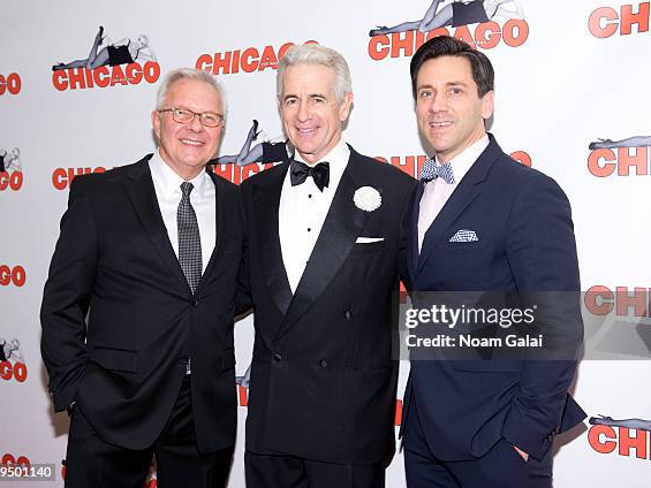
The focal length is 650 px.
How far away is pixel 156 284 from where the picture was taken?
249 centimetres

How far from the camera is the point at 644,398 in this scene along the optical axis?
9.27 ft

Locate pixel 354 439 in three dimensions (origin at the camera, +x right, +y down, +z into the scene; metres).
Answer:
(0.10, 0.71, 2.37)

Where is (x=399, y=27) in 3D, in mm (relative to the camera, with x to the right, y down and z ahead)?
(360, -1060, 3186)

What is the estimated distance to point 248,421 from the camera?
252 centimetres

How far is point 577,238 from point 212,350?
1.67 meters

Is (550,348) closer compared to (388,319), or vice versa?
(550,348)

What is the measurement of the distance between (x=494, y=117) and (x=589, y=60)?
465 millimetres

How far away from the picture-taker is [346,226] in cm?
244

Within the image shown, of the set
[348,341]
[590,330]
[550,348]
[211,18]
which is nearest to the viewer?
[550,348]

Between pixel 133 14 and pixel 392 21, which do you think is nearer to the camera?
pixel 392 21

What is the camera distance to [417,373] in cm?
228

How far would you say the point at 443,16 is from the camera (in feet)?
10.2

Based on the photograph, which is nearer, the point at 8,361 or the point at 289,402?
the point at 289,402

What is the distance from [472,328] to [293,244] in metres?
0.75

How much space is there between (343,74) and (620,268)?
1471mm

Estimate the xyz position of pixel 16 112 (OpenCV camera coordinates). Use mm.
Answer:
(-1947, -832, 4126)

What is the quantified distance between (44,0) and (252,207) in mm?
2348

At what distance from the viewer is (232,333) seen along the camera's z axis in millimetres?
2728

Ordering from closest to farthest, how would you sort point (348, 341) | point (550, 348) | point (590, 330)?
point (550, 348)
point (348, 341)
point (590, 330)

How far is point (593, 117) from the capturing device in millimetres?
2854

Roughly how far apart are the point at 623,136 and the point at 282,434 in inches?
75.1

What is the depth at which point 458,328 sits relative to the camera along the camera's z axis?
2.21m
